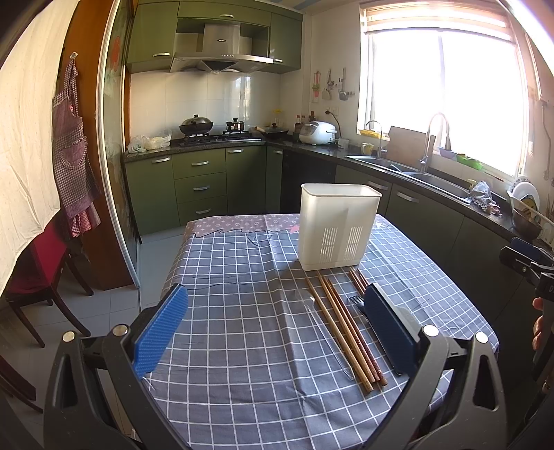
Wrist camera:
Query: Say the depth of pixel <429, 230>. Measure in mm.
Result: Approximately 787 mm.
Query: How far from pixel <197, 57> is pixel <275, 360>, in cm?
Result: Straight line: 202.4 cm.
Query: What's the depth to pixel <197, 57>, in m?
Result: The camera is 1.287 m from pixel <197, 57>.
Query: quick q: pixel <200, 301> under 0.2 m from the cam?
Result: nope
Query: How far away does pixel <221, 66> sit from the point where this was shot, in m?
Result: I'd estimate 1.567 m.
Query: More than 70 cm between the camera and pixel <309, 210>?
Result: nope
